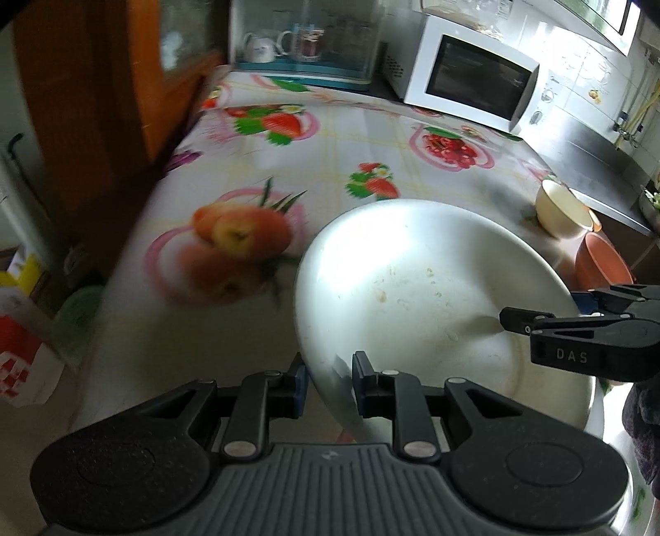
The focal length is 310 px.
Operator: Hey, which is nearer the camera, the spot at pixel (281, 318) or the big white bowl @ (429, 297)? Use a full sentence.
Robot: Between the big white bowl @ (429, 297) and the spot at pixel (281, 318), the nearer to the camera turns out to be the big white bowl @ (429, 297).
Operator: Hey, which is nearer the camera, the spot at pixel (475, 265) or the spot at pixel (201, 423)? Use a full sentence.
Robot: Between the spot at pixel (201, 423) and the spot at pixel (475, 265), the nearer to the camera turns out to be the spot at pixel (201, 423).
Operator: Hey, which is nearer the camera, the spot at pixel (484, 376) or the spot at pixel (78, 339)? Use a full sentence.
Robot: Between the spot at pixel (78, 339) and the spot at pixel (484, 376), the nearer to the camera turns out to be the spot at pixel (484, 376).
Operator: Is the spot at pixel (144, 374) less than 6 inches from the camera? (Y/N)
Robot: N
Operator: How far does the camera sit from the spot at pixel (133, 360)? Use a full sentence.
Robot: The camera sees the spot at pixel (133, 360) at a depth of 7.9 inches.
